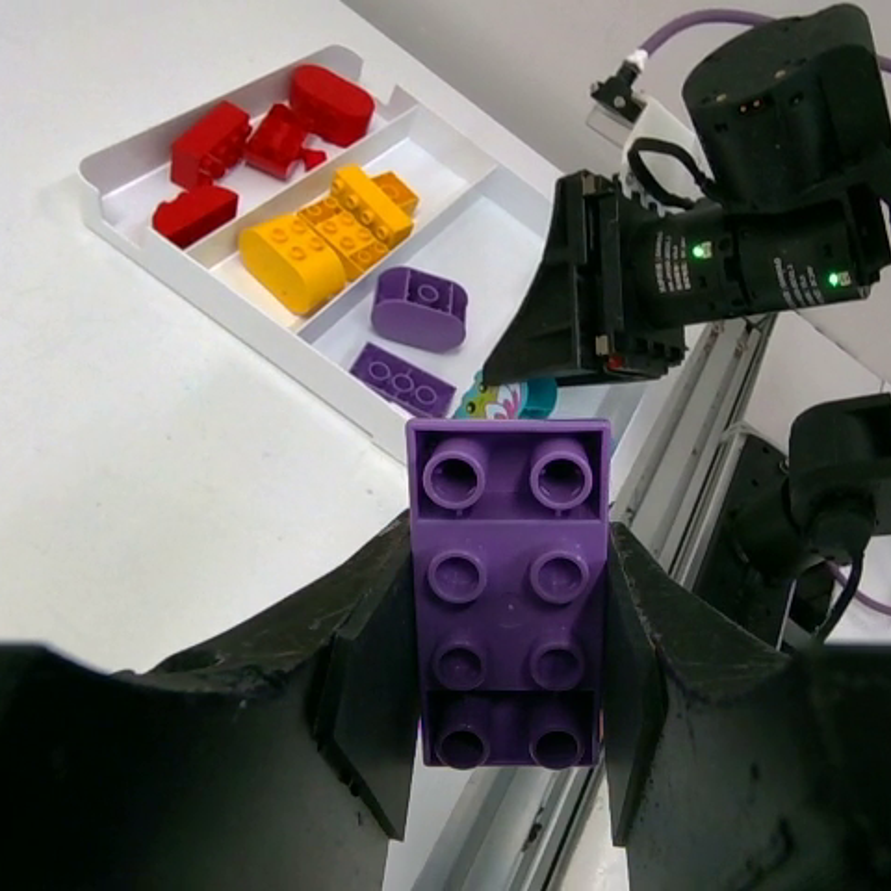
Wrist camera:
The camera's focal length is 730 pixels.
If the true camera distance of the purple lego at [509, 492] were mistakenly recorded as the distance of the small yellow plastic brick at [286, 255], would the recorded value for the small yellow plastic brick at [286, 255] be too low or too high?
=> too low
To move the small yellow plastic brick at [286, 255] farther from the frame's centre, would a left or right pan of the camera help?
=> right
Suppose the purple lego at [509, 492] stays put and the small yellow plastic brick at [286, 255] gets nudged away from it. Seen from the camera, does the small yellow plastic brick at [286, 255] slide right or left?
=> left
